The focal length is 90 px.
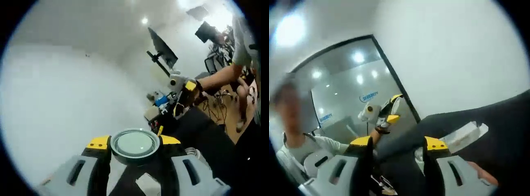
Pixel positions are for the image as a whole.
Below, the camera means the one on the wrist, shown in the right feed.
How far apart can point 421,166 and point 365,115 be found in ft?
0.831

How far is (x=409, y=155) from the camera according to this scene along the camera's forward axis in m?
0.417

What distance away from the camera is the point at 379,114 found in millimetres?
334

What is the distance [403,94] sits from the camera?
1136mm

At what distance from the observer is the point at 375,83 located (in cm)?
104.0

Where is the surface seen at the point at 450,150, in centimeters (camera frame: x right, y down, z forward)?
(21.5, 22.0, 26.2)

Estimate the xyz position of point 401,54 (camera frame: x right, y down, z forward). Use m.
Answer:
(0.028, -0.481, 0.873)

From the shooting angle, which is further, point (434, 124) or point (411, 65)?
point (411, 65)

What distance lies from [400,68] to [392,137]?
841 mm

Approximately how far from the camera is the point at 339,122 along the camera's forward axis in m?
0.784

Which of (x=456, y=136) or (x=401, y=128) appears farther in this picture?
(x=401, y=128)

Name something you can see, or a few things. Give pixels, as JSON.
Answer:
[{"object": "table", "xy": [497, 118]}, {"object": "person", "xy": [293, 143]}, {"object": "clear plastic box", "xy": [464, 132]}, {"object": "glass wall", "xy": [350, 89]}]

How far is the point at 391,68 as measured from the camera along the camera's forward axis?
44.60 inches

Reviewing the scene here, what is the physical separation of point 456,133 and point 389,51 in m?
1.130

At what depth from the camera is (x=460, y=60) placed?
42.3 cm

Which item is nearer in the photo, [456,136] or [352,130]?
[456,136]

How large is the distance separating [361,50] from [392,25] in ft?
1.953

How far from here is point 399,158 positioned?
42.7 cm
